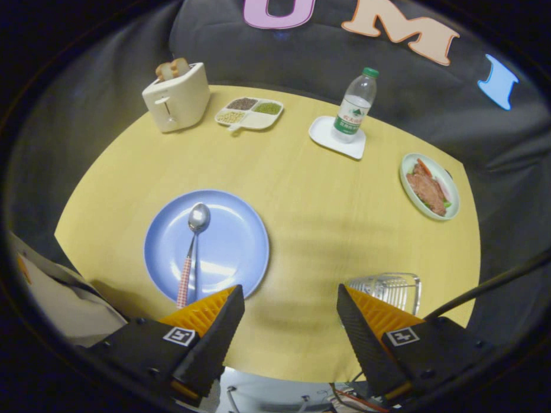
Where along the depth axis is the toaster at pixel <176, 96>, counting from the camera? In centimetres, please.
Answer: 32.8 centimetres
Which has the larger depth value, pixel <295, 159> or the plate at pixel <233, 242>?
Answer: pixel <295, 159>
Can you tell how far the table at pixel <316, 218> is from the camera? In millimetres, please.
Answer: 324 millimetres
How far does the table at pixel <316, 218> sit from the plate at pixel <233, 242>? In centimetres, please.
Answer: 14.5 centimetres
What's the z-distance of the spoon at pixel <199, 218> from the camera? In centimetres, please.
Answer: 30.3 centimetres
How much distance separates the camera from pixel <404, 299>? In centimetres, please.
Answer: 24.4 centimetres
